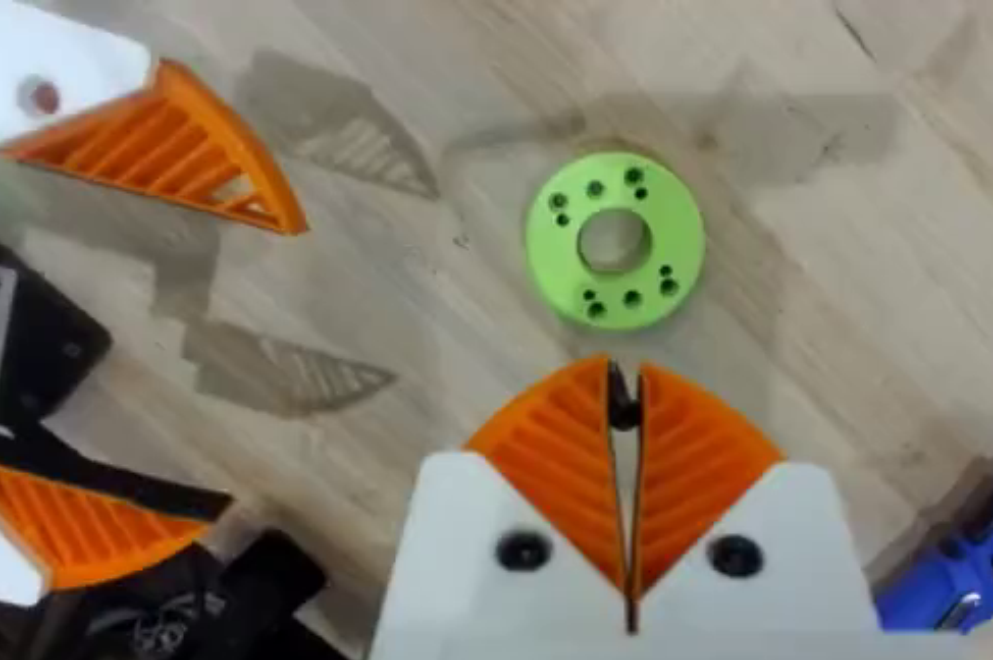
the green disc located at (606, 182) width across = 88mm
